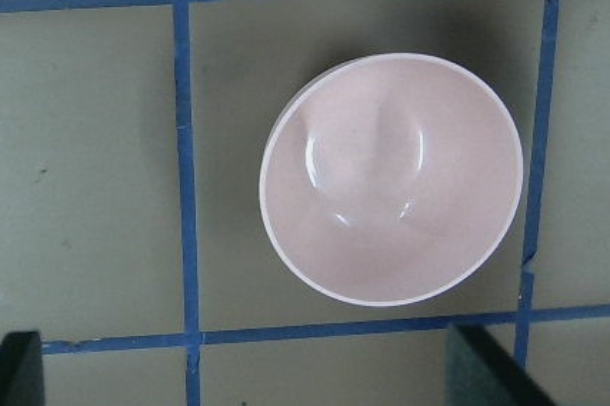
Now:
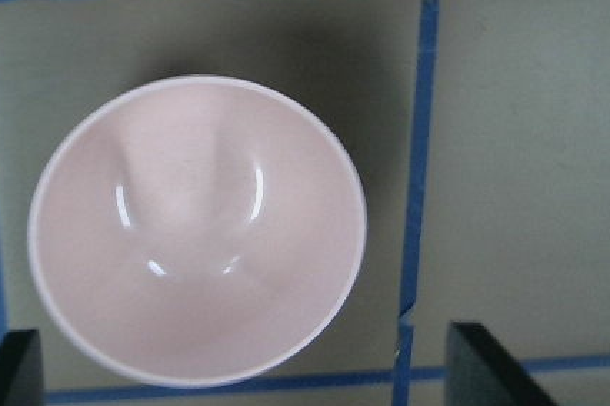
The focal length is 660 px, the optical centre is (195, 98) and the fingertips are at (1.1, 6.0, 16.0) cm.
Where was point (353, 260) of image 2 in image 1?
[511, 205]
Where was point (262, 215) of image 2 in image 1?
[423, 174]
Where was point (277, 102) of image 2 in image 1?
[450, 70]
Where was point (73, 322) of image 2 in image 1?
[287, 254]
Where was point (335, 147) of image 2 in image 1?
[501, 109]
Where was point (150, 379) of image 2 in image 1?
[343, 300]
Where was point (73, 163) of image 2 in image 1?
[287, 127]
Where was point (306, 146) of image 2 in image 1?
[466, 111]
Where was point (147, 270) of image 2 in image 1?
[328, 219]
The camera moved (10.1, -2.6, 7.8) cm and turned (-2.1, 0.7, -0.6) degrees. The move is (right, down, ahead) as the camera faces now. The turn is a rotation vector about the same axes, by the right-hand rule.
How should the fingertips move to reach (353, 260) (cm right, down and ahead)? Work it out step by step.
Same point in image 1: (511, 205)
Lens distortion: small
Without the rotation = (511, 205) rotated by (2.1, -0.7, 0.6) degrees = (499, 183)
Parallax in x = 499 - 353 = 146 px
Pixels from centre = 499 - 195 = 304 px
Depth = (focal length * move right - pixels from centre * move ahead) / parallax = (660 * 10.1 - 304 * 7.8) / 146 = (6666 - 2371.2) / 146 = 4294.8 / 146 = 29.4 cm
Right of the camera = (x - centre x) * depth / focal length = (353 - 195) * 29.4 / 660 = 7.0 cm
Down from the camera = (y - centre y) * depth / focal length = (260 - 98) * 29.4 / 660 = 7.2 cm
From the fingertips = (right, down, depth) - fingertips = (7.0, 7.2, 29.4) - (1.1, 6.0, 16.0) = (5.9, 1.2, 13.4) cm
Between the fingers? no
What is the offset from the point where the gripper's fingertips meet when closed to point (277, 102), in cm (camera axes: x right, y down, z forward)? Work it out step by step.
Same point in image 1: (450, 70)
Lens distortion: small
Without the rotation = (450, 70) rotated by (2.1, -0.7, 0.6) degrees = (442, 49)
Parallax in x = 442 - 277 = 165 px
Pixels from centre = 442 - 195 = 247 px
Depth = (focal length * move right - pixels from centre * move ahead) / parallax = (660 * 10.1 - 247 * 7.8) / 165 = (6666 - 1926.6) / 165 = 4739.4 / 165 = 28.7 cm
Right of the camera = (x - centre x) * depth / focal length = (277 - 195) * 28.7 / 660 = 3.6 cm
Down from the camera = (y - centre y) * depth / focal length = (102 - 98) * 28.7 / 660 = 0.2 cm
From the fingertips = (right, down, depth) - fingertips = (3.6, 0.2, 28.7) - (1.1, 6.0, 16.0) = (2.5, -5.8, 12.7) cm
Between the fingers? no
